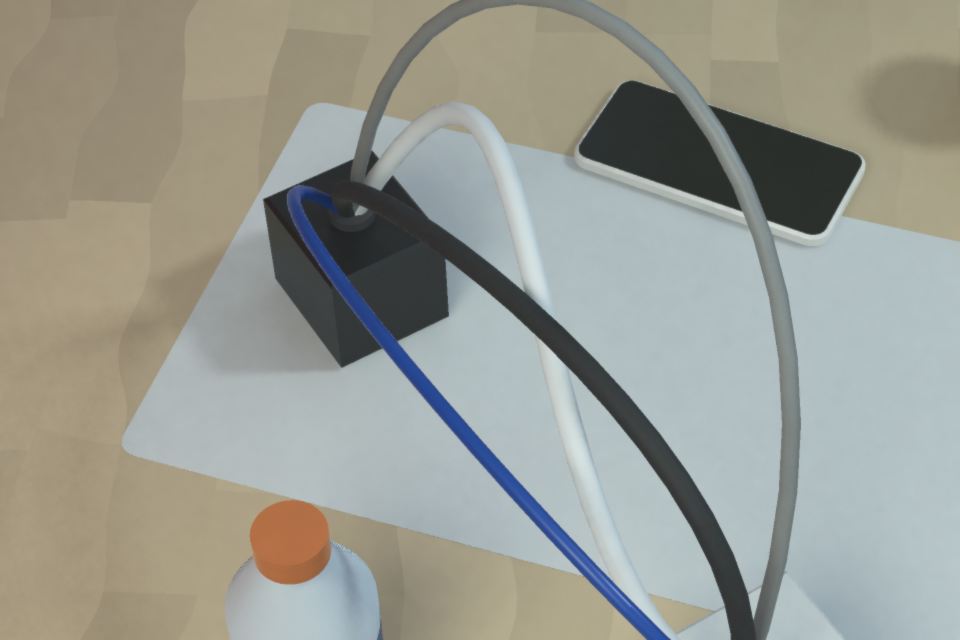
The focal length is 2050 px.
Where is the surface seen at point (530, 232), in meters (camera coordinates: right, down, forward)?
(0.020, -0.035, 0.826)

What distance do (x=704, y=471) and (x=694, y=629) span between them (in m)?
0.14

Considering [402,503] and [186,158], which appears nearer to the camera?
[402,503]

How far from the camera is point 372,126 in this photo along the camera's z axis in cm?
93.7

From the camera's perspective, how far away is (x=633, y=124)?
1.13 m

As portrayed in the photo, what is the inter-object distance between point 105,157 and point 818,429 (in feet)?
1.38

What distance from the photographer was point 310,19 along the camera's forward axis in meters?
1.21

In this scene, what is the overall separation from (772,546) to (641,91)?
41.5cm

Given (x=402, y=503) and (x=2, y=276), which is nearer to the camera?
(x=402, y=503)

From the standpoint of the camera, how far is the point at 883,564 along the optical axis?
948 mm

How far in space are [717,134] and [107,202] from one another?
18.52 inches

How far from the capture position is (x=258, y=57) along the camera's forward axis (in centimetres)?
118.5

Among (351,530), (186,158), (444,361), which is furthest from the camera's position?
(186,158)

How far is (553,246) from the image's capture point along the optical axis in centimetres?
108.2

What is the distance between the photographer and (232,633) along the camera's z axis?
80.4 cm

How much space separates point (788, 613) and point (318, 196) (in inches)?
11.93

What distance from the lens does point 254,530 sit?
2.554 ft

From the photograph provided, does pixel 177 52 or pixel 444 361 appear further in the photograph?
pixel 177 52

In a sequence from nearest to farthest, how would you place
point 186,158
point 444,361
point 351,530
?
point 351,530, point 444,361, point 186,158

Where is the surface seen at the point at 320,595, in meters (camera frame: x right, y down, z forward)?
(-0.061, 0.106, 0.787)

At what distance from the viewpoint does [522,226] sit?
827mm

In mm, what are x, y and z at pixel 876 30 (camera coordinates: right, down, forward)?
(229, -167, 1185)

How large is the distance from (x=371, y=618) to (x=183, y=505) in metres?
0.20
